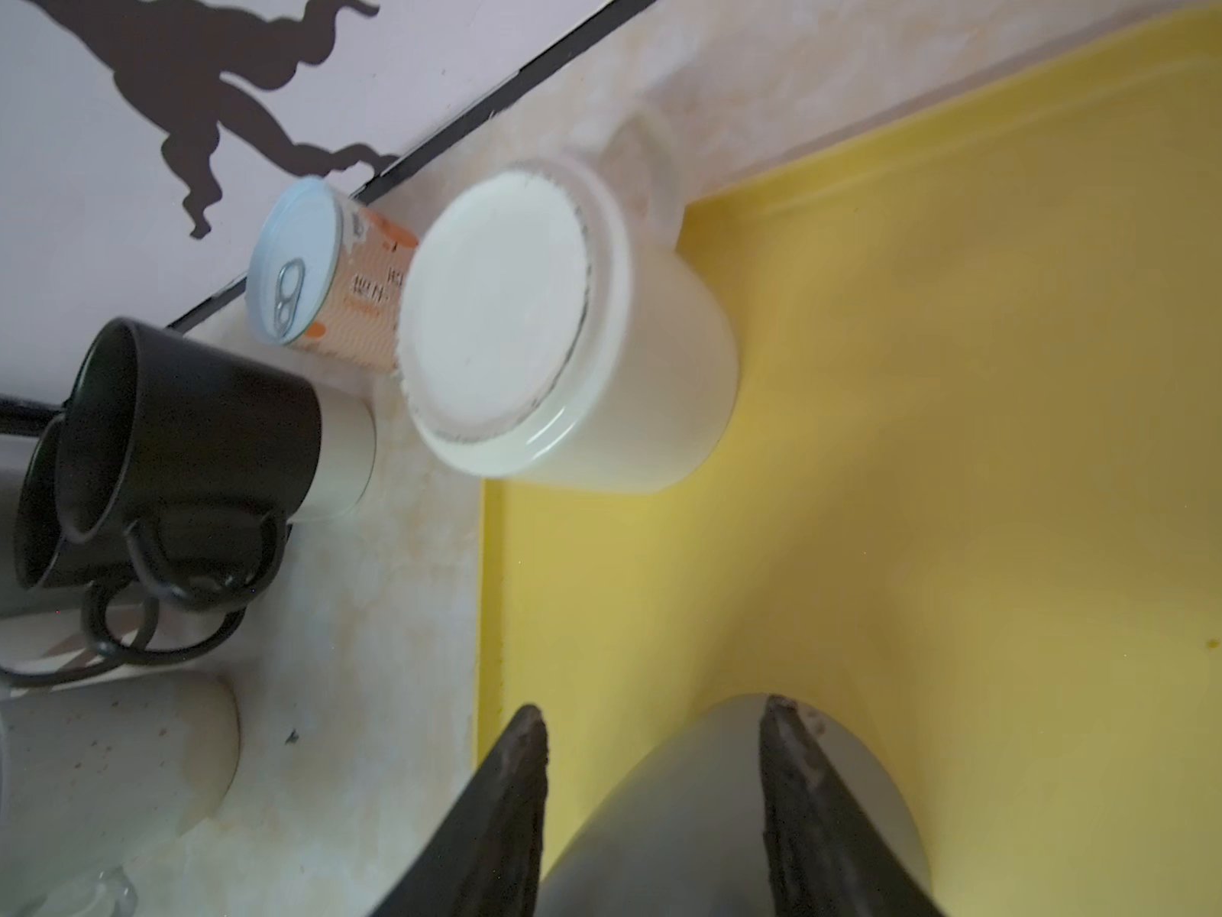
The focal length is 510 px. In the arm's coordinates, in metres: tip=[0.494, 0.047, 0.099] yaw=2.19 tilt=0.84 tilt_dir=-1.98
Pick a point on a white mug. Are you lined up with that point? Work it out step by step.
White mug: pixel (93, 769)
Going straight down, the gripper lands at: (773, 658)
Offset right in the image ≈ -0.325 m
Offset up in the image ≈ -0.065 m
Image right, in the arm's axes = (cos(yaw), sin(yaw)) = (cos(2.19), sin(2.19)) = (-0.580, 0.814)
Image up, in the arm's axes = (-sin(yaw), cos(yaw)) = (-0.814, -0.580)
Move = offset right × image right + offset up × image up = -0.325 × (-0.580, 0.814) + (-0.065) × (-0.814, -0.580) = (0.241, -0.227) m
New position = tip + move = (0.494, 0.047) + (0.241, -0.227) = (0.735, -0.180) m
Distance to move = √(0.241² + (-0.227)²) = 0.331 m
Lined up (within 0.02 m)? 0.331 ≥ 0.02, so no
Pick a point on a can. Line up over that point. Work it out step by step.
Can: pixel (332, 256)
Going straight down, the gripper lands at: (773, 658)
Offset right in the image ≈ -0.162 m
Offset up in the image ≈ 0.147 m
Image right, in the arm's axes = (cos(yaw), sin(yaw)) = (cos(2.19), sin(2.19)) = (-0.580, 0.814)
Image up, in the arm's axes = (-sin(yaw), cos(yaw)) = (-0.814, -0.580)
Move = offset right × image right + offset up × image up = -0.162 × (-0.580, 0.814) + 0.147 × (-0.814, -0.580) = (-0.026, -0.217) m
New position = tip + move = (0.494, 0.047) + (-0.026, -0.217) = (0.468, -0.170) m
Distance to move = √((-0.026)² + (-0.217)²) = 0.219 m
Already lined up (within 0.02 m)? 0.219 ≥ 0.02, so no
